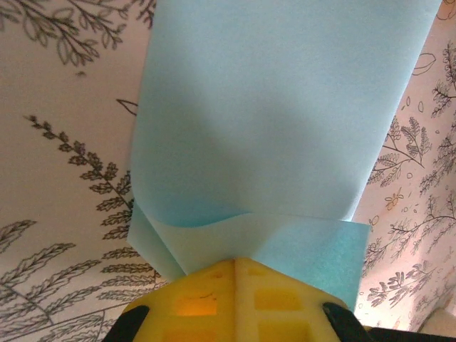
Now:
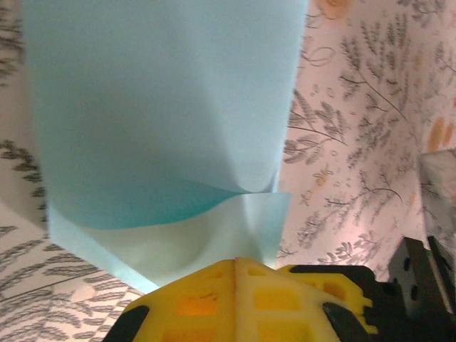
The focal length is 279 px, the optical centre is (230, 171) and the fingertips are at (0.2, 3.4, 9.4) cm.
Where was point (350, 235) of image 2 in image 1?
[405, 264]
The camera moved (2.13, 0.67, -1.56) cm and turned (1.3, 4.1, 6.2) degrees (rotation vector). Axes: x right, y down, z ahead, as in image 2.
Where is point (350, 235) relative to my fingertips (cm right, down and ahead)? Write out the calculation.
Same point in image 1: (405, 264)
Lens distortion: small
Corrected for the turn = (405, 264) rotated by (-1.3, -4.1, -6.2) degrees = (388, 249)
Shift in x = 388 − 350 = 38 px
Pixels from centre = 388 − 230 = 158 px
Depth = (focal length × move right − pixels from centre × move ahead) ÷ shift = (279 × 2.13 − 158 × (-1.56)) ÷ 38 = (594.27 − (-246.48)) ÷ 38 = 840.75 ÷ 38 = 22.1 cm
Right of the camera = (x − centre x) × depth ÷ focal length = (350 − 230) × 22.1 ÷ 279 = 9.5 cm
Down from the camera = (y − centre y) × depth ÷ focal length = (235 − 171) × 22.1 ÷ 279 = 5.1 cm
Offset = (right, down, depth) − fingertips = (9.5, 5.1, 22.1) − (0.2, 3.4, 9.4) = (9.3, 1.7, 12.7) cm
Between the fingers? no
